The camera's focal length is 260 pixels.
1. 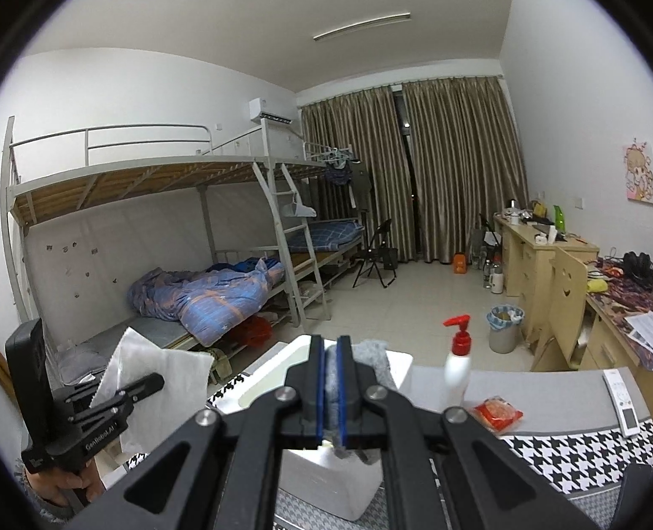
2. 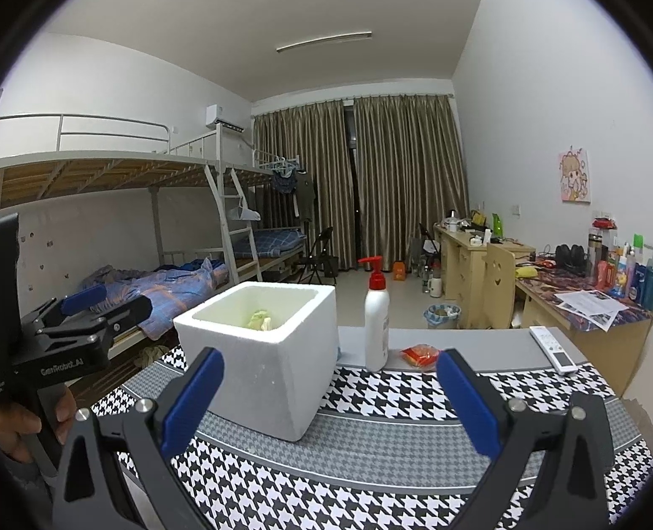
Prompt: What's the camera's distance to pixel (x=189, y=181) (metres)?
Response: Roughly 2.48 metres.

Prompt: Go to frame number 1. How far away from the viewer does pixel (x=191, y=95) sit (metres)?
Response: Roughly 2.16 metres.

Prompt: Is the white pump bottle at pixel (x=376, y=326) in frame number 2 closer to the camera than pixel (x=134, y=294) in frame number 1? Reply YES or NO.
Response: YES.

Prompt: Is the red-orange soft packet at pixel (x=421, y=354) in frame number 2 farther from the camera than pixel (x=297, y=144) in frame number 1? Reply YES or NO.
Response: NO.

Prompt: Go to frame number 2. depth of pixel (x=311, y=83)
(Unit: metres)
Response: Roughly 3.44 metres.

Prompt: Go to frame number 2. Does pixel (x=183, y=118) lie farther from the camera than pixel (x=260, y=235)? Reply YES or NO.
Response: NO.

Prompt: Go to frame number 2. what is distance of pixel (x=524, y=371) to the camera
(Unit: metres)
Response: Roughly 0.34 metres.

